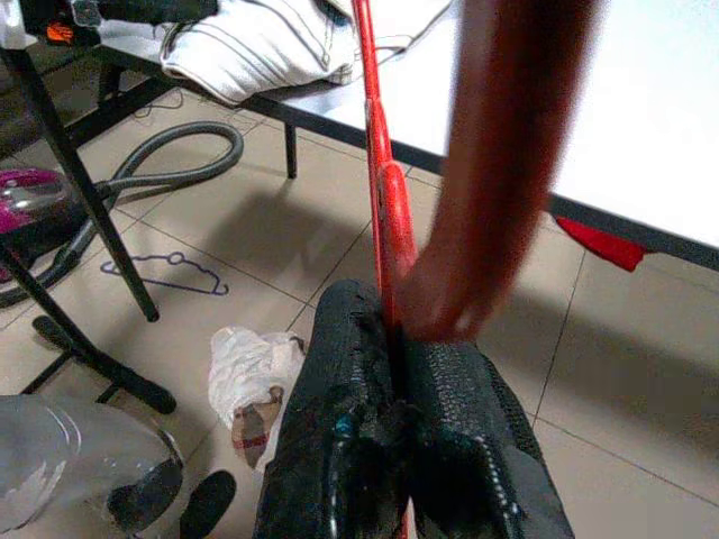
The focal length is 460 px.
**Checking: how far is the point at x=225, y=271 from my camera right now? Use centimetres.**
109.2 cm

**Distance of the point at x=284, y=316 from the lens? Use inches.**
39.9 in

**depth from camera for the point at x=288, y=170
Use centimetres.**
129.5 cm

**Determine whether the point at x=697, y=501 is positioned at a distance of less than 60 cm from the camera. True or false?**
False

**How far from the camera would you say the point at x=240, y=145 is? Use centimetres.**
136.0 cm

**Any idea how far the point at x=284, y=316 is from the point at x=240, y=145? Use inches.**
24.5 in

